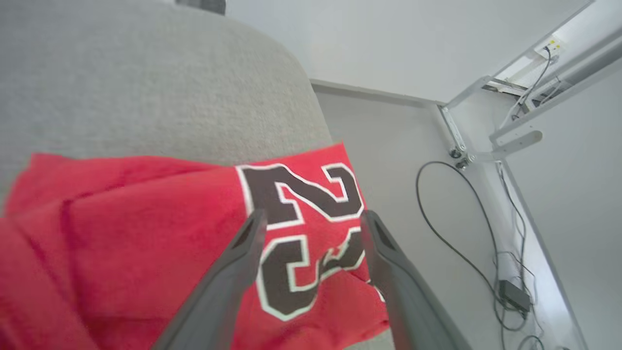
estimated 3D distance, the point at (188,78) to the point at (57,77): 4 inches
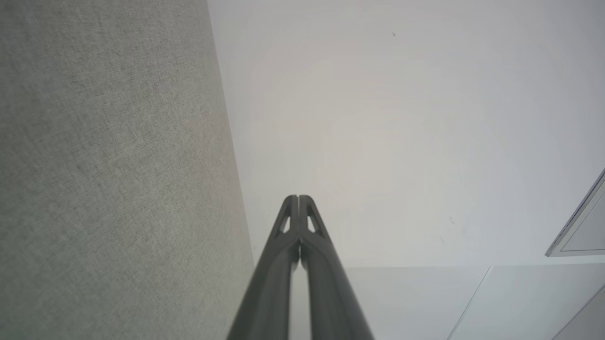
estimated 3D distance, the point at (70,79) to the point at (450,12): 21 inches
